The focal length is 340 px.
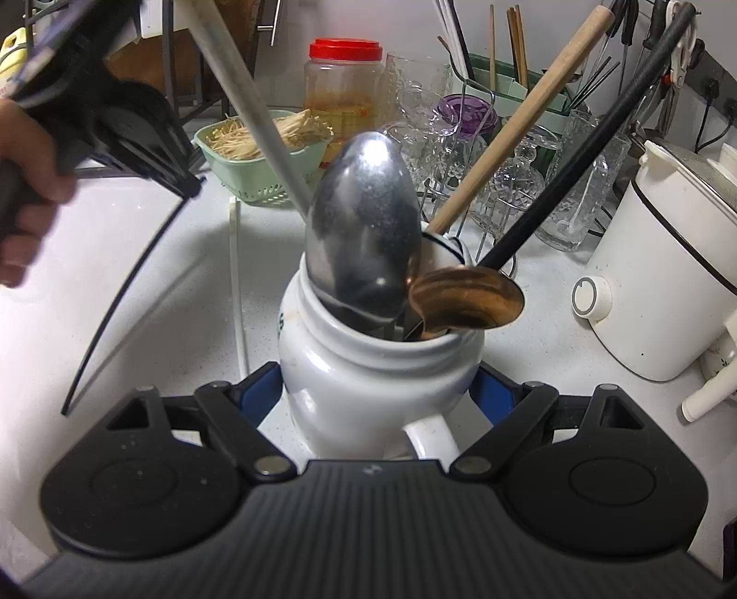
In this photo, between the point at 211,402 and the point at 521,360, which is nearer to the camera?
the point at 211,402

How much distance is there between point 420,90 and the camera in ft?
1.09

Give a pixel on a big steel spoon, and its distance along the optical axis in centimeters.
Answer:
[364,240], 8.5 centimeters

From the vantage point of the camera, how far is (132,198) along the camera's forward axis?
339mm

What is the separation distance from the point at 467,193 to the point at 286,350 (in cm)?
8.0

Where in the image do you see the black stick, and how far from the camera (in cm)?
(121,295), 23.9 cm

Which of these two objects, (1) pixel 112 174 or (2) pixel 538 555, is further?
(1) pixel 112 174

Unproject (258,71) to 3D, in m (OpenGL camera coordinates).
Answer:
(-0.175, 0.329, -0.422)

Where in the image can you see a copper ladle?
(465, 300)

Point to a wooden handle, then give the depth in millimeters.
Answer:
[525, 115], 88 millimeters

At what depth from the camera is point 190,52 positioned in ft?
1.05

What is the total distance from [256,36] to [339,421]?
462mm

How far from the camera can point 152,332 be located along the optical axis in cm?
22.1

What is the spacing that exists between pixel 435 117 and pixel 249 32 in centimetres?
28.6

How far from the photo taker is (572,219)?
30.0cm

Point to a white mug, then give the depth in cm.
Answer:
[369,369], 9.4 cm

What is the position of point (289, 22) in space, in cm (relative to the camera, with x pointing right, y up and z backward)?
(-11.9, 37.8, -36.7)

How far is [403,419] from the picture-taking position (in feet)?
0.31

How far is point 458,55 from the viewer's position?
0.31m

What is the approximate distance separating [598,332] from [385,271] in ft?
0.91

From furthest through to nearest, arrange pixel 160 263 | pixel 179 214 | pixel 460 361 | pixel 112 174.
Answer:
pixel 112 174
pixel 179 214
pixel 160 263
pixel 460 361

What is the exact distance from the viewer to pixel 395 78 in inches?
13.68
